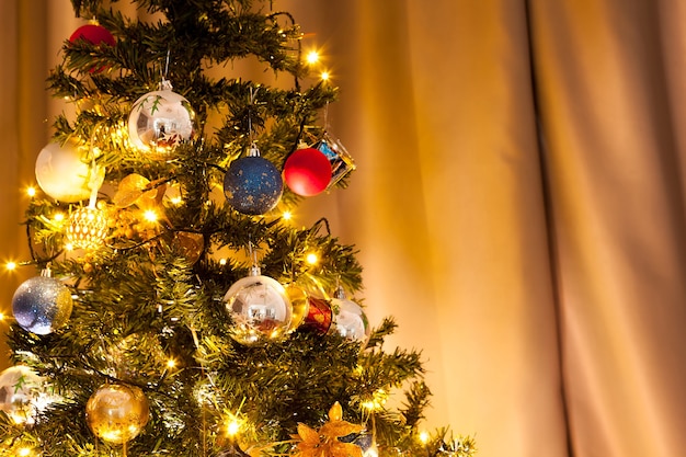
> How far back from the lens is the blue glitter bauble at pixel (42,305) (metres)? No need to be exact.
1.2m
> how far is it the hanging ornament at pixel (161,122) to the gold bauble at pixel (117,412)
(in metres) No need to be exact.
0.3m
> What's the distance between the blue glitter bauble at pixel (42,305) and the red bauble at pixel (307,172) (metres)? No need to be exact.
0.3m
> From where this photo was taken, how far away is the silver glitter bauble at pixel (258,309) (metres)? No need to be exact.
1.1m
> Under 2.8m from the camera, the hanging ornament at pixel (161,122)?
yes
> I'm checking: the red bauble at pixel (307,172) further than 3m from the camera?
no
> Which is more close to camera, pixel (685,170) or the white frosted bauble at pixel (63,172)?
the white frosted bauble at pixel (63,172)
